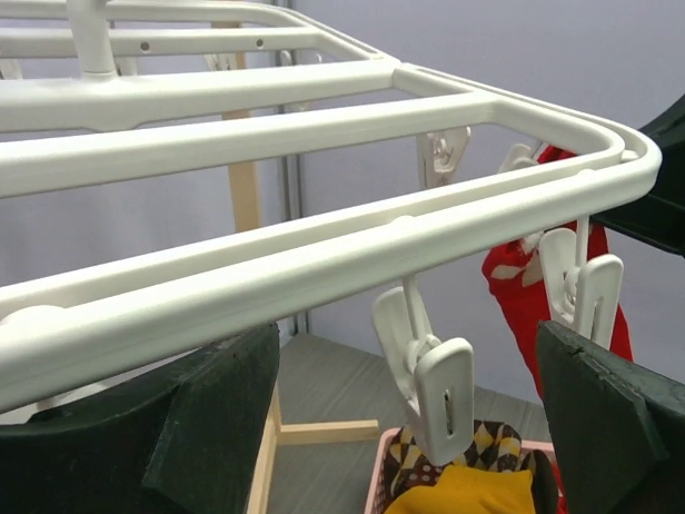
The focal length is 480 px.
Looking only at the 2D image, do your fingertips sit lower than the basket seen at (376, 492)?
no
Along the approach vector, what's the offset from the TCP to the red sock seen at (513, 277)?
about 10.5 cm
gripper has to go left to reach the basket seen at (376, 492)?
yes
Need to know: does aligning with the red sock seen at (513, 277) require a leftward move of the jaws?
no
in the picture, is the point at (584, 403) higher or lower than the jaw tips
lower
